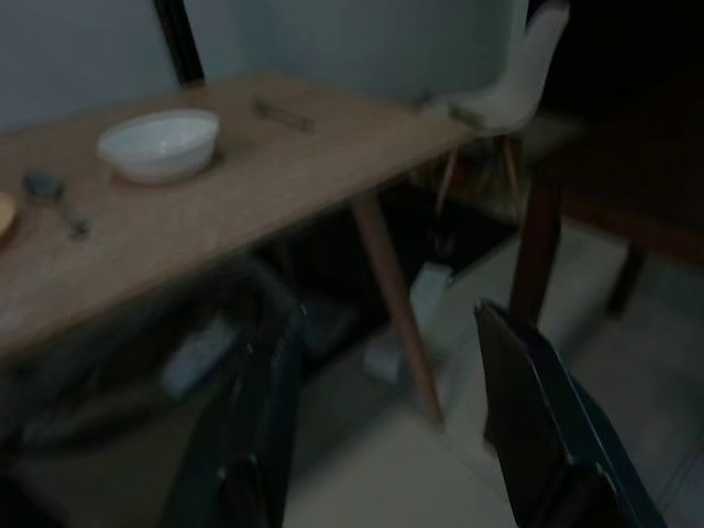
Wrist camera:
(1) The spoon at pixel (55,198) — depth?
1: 39 cm
2: 79 cm
3: 55 cm
4: 111 cm
Solution: 3
(2) What's the camera depth reading for the spot at pixel (183,464)?
1: 7 cm
2: 4 cm
Solution: 1
(3) I want to know how far the spot at pixel (573,450) is from the camera.
1: 7 cm
2: 12 cm
Solution: 1
(4) Tell me the distance from the viewpoint to the spot at pixel (233,233).
1: 47 cm
2: 22 cm
3: 10 cm
4: 103 cm
Solution: 1
(5) Check if the spot at pixel (22,245) is closer to camera than the spot at pixel (29,295).
1: Yes
2: No
Solution: 2
(6) Which is farther out, the spot at pixel (329,205) or the spot at pixel (381,232)?
1: the spot at pixel (381,232)
2: the spot at pixel (329,205)
Solution: 1
(7) Next, the distance between the spot at pixel (29,295) and the spoon at pixel (55,198).
1: 20 cm
2: 42 cm
Solution: 1
(8) How far is the spot at pixel (183,464) located from the spot at pixel (233,233)?
1: 85 cm
2: 341 cm
3: 42 cm
4: 170 cm
Solution: 3
